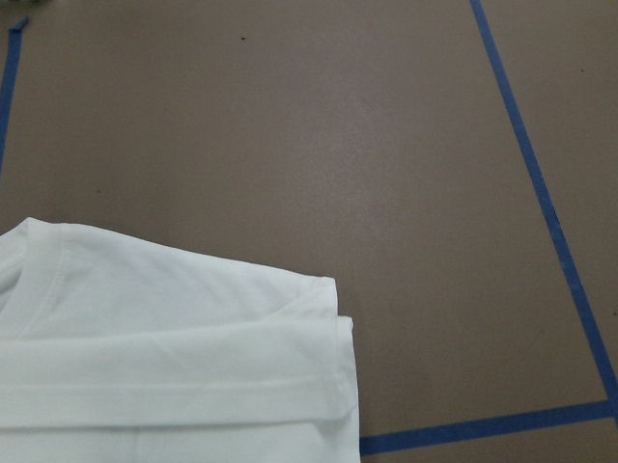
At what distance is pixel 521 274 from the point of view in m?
0.31

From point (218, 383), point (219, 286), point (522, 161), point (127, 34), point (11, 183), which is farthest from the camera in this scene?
point (127, 34)

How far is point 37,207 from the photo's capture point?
12.23 inches

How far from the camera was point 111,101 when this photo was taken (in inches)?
13.71

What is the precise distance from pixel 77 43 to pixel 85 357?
10.13 inches

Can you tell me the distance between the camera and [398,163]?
34.1 centimetres

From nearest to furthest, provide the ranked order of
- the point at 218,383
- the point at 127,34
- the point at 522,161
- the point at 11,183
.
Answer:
1. the point at 218,383
2. the point at 11,183
3. the point at 522,161
4. the point at 127,34

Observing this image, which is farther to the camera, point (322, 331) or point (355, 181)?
point (355, 181)

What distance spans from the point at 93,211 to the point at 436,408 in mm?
263

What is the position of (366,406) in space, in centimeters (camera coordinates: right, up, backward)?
(3.4, -10.8, -27.2)

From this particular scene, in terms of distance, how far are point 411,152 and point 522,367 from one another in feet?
0.56

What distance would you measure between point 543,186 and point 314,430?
0.801 feet

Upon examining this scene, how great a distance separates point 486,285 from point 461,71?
0.618ft

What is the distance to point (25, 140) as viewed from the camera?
331mm

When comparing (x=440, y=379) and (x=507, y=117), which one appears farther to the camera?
(x=507, y=117)

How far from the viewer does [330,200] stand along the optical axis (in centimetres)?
32.6

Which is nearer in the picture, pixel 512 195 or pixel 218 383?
pixel 218 383

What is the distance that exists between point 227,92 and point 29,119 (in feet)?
0.49

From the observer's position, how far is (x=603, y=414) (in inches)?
10.93

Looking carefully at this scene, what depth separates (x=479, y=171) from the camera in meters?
0.34

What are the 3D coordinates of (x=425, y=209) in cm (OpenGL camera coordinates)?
(8.4, 1.5, -32.7)

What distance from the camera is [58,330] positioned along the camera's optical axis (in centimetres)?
27.8

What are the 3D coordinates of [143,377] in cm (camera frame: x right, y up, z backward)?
(-10.1, -8.9, -26.9)
